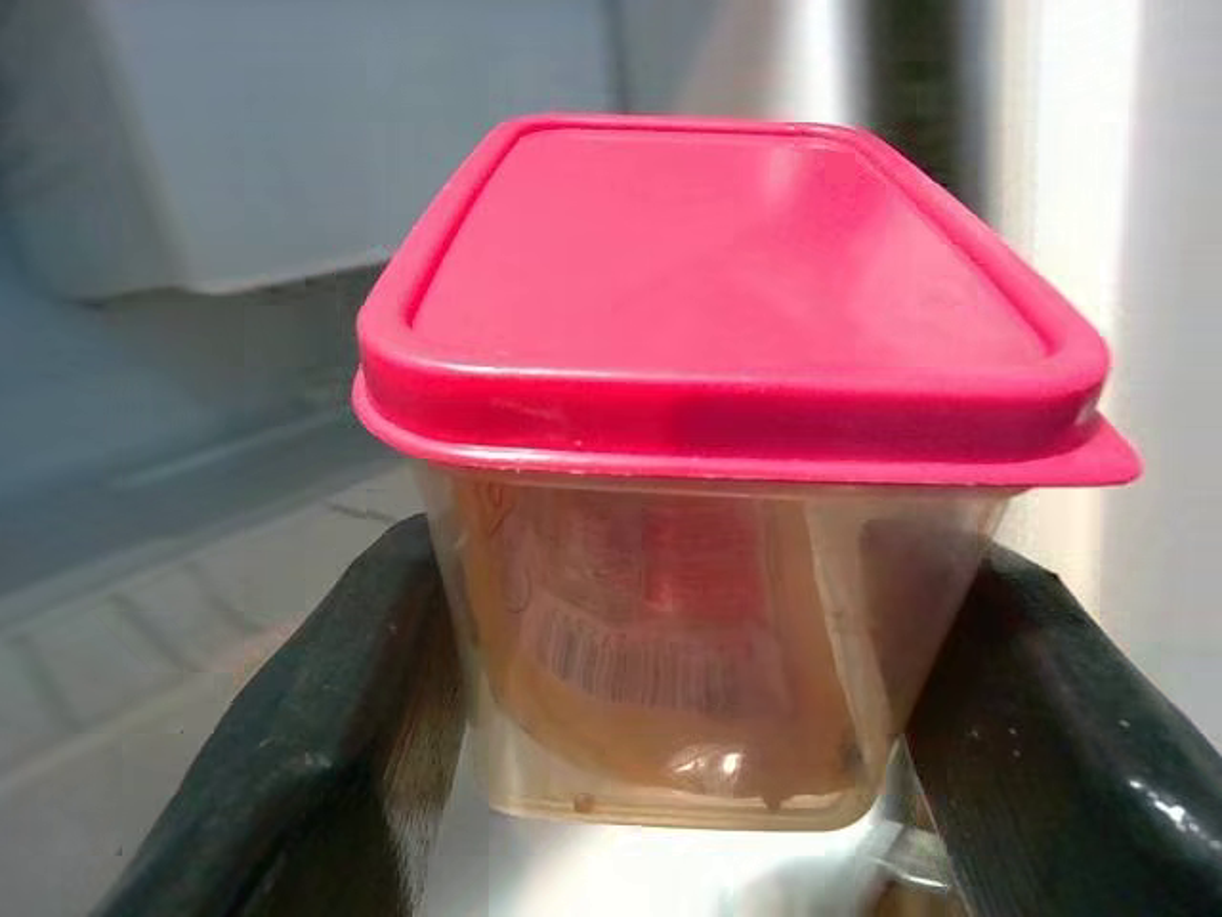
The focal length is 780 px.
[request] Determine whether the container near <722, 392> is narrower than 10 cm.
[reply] yes
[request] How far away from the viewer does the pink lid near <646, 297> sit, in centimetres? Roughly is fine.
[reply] 7 cm
